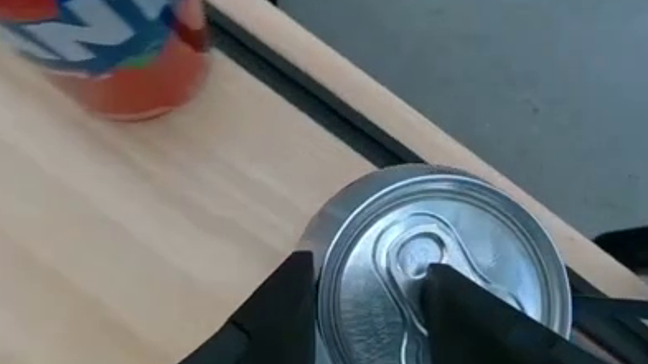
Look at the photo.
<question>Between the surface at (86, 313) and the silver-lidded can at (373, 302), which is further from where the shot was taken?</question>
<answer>The surface at (86, 313), I'd say.</answer>
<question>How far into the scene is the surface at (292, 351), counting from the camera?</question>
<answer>7.3 centimeters.</answer>
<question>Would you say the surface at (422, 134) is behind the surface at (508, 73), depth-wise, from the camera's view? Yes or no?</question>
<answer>No</answer>
